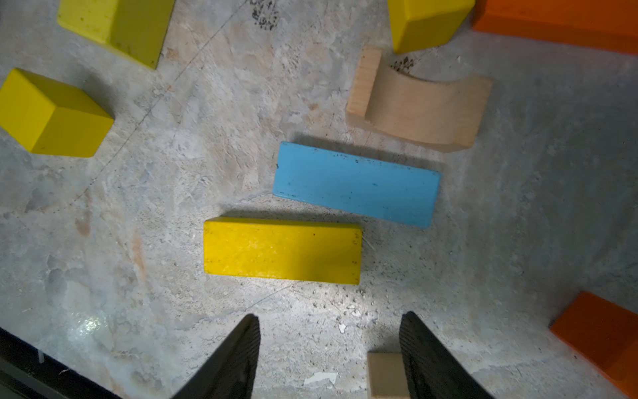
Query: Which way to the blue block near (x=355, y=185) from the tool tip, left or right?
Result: right
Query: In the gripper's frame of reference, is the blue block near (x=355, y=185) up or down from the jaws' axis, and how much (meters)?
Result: 0.040m up
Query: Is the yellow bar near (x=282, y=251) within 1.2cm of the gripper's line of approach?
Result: no
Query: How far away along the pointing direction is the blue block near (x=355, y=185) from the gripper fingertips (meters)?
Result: 0.048m
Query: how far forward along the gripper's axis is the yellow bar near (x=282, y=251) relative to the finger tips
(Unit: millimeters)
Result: 39mm
